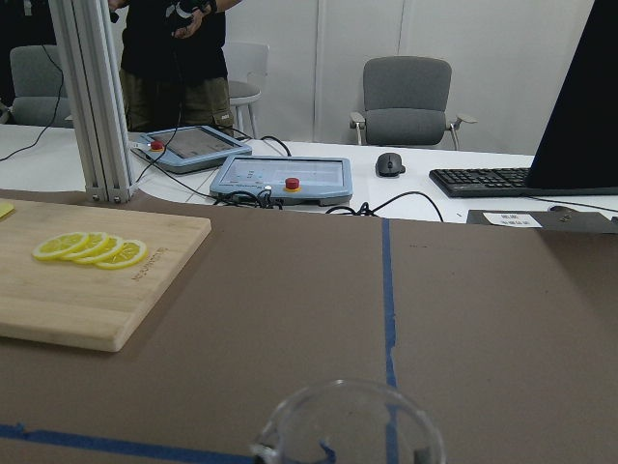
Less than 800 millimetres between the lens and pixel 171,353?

Yes

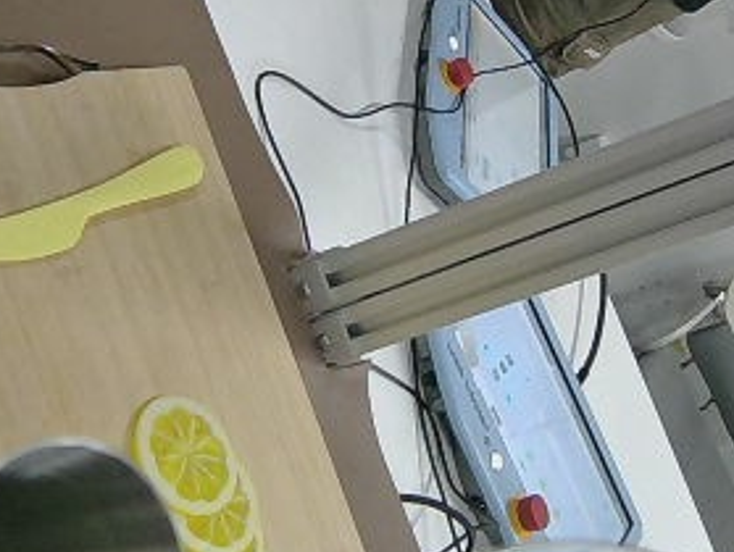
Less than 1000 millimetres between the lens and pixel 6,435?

Yes

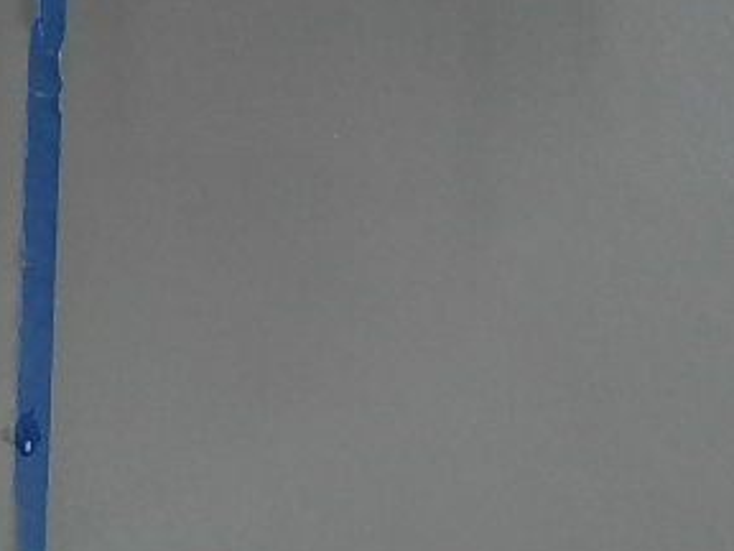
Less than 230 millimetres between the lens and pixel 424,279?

No

